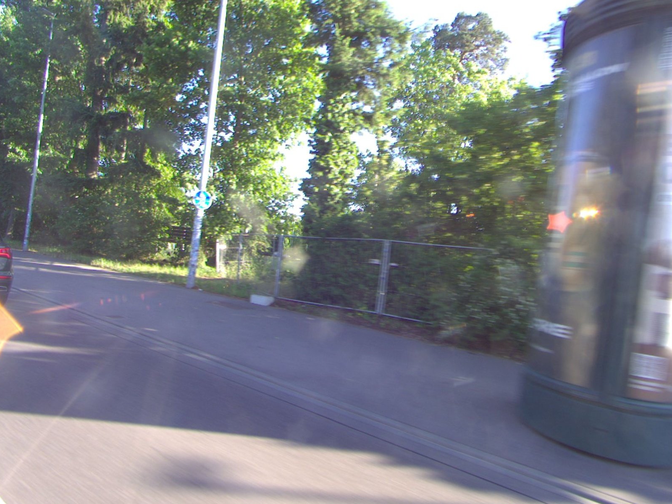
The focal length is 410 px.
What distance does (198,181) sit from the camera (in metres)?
20.4

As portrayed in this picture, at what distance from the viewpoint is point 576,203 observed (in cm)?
422

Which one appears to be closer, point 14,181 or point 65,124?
point 65,124

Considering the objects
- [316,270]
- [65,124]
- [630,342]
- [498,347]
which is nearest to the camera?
[630,342]

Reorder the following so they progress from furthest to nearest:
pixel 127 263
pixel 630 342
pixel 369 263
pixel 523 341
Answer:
1. pixel 127 263
2. pixel 369 263
3. pixel 523 341
4. pixel 630 342

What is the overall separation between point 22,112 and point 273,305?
68.4ft

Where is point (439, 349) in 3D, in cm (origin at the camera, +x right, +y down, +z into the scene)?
(215, 195, 855)

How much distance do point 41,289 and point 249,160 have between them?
10.4 metres

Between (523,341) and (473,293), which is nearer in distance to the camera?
(523,341)

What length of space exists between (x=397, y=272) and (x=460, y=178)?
9.62ft

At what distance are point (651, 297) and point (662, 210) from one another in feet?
2.55

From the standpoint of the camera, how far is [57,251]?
891 inches

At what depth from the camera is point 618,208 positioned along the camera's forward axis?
3.90m

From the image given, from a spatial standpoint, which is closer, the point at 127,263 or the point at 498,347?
the point at 498,347

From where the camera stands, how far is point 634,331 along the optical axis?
383 cm

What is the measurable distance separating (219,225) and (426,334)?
10838 millimetres

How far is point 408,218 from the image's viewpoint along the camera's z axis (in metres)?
11.8

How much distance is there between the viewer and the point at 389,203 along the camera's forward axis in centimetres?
1148

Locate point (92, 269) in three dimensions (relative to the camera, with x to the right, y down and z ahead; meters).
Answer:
(-10.10, 0.71, 17.31)

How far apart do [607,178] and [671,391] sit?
6.59ft

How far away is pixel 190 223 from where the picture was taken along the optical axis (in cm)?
1888

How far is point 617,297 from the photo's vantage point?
3.81 metres

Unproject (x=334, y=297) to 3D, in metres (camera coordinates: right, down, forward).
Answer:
(-0.04, 1.17, 11.04)
